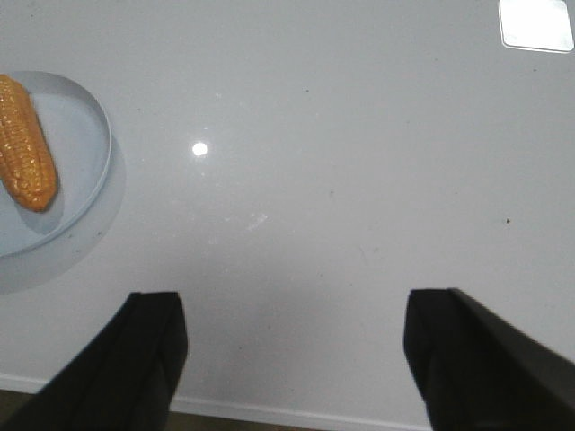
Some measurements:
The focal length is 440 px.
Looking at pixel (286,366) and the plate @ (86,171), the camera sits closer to pixel (286,366).
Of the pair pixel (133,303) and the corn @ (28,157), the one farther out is the corn @ (28,157).
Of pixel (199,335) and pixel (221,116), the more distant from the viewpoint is pixel (221,116).
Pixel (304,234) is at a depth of 37.1 cm.
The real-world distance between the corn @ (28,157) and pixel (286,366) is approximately 26.4 cm.
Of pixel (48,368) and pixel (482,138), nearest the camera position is pixel (48,368).
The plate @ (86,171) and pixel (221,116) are 13.1 cm apart.
